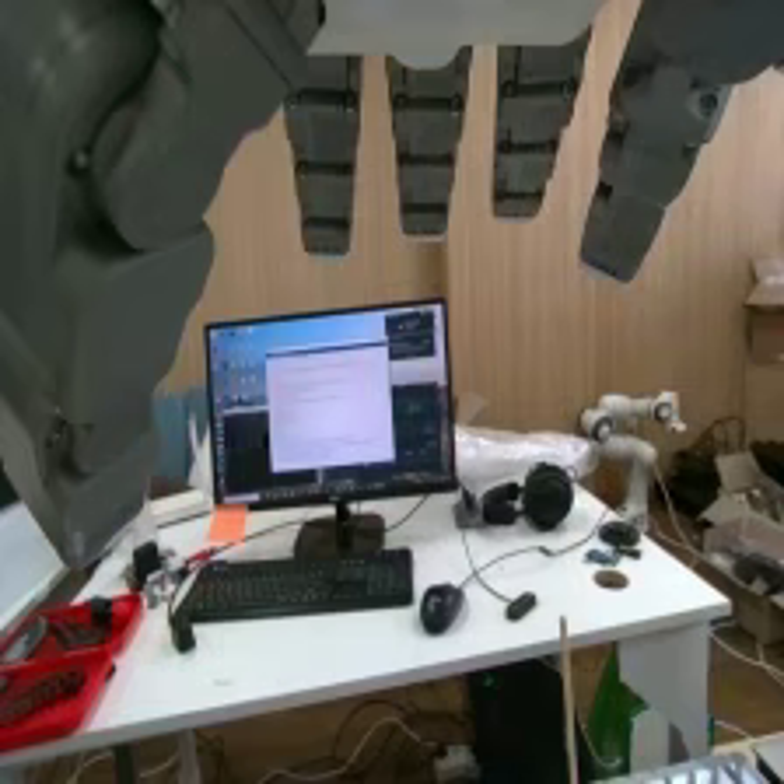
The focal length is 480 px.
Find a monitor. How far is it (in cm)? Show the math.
Pixel: (330, 407)
Endpoints: (211, 436), (452, 421)
Size in pixels = √((452 − 211)² + (436 − 421)²) = 241 px
Real size ≈ 53.4 cm
Depth = focal length × real size / size in pixels = 480 × 53.4 / 241 = 106.4 cm
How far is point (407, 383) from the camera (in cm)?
105.2
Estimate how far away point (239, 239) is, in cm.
264.6
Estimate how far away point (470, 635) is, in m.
0.77
